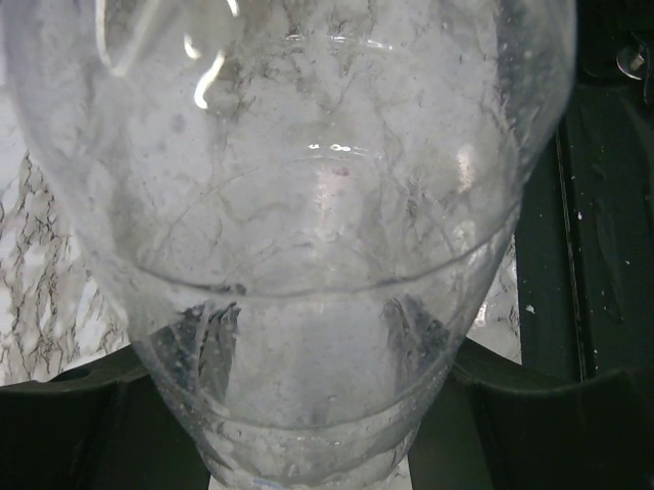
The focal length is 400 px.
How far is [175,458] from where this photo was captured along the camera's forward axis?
0.290 feet

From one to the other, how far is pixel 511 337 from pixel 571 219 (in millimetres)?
86

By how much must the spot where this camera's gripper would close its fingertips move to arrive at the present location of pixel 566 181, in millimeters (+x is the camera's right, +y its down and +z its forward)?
(159, -63, 106)

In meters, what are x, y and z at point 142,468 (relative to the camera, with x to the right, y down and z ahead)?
(-0.035, 0.041, 0.074)

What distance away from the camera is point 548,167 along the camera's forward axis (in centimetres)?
26.0

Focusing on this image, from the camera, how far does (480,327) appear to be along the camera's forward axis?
0.229m

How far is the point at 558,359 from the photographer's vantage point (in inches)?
8.79

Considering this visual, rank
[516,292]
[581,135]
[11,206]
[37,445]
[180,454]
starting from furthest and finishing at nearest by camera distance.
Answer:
[11,206] > [581,135] > [516,292] > [180,454] > [37,445]

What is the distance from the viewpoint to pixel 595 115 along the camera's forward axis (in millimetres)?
264

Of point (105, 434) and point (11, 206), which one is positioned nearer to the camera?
point (105, 434)

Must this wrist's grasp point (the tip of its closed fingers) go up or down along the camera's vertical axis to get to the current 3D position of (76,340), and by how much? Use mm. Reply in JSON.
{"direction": "down", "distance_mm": 39}

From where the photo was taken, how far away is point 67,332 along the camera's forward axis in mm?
257

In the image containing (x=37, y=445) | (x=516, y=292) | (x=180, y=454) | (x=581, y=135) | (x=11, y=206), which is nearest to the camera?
(x=37, y=445)

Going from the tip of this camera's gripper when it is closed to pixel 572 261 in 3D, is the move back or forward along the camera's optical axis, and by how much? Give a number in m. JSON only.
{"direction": "forward", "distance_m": 0.091}

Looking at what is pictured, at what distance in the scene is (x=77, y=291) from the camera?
0.265 m

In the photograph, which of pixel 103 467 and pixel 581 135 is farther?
pixel 581 135

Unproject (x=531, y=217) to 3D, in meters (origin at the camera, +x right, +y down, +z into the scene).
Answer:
(0.127, -0.020, 0.249)

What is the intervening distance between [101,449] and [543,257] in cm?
24.5

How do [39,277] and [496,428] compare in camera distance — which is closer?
[496,428]

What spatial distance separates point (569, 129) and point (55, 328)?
36.4 cm

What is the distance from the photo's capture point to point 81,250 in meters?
0.273

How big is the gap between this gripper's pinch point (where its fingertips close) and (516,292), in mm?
143

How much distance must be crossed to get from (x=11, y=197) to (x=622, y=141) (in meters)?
0.430

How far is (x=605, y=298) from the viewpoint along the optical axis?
228 millimetres

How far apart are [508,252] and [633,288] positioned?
0.071 meters

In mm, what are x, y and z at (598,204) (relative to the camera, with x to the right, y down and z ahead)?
(166, -28, 245)

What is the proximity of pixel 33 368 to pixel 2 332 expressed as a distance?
0.036 metres
